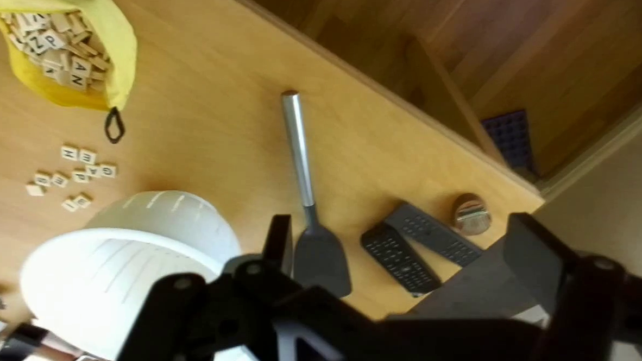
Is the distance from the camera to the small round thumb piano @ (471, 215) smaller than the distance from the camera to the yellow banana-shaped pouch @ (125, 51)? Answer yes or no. No.
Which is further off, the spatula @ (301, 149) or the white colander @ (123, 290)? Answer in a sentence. Of the spatula @ (301, 149) and the white colander @ (123, 290), the more distant from the viewpoint is the white colander.
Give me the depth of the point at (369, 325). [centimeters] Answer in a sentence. The point at (369, 325) appears at a camera distance of 8.6 centimeters.
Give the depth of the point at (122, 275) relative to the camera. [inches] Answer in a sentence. From where the picture was taken, the point at (122, 275) is about 23.1 inches away.
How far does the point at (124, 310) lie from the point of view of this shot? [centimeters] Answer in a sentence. The range from the camera to the point at (124, 310) is 57.9 centimeters.
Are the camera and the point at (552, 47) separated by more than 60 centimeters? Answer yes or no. Yes.
